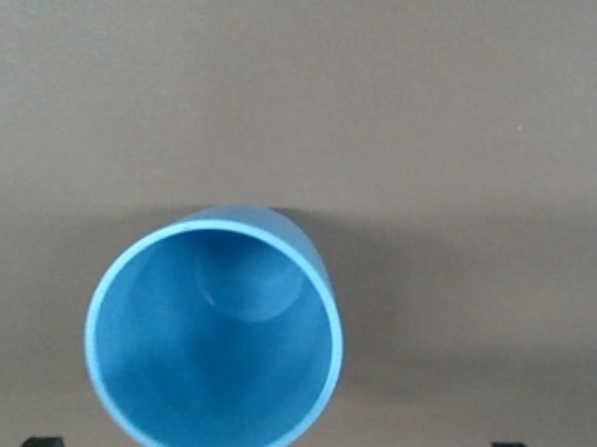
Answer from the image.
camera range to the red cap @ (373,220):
Not visible.
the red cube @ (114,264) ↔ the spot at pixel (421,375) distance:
No red cube in view.
empty blue cup (x, y):
(217,336)
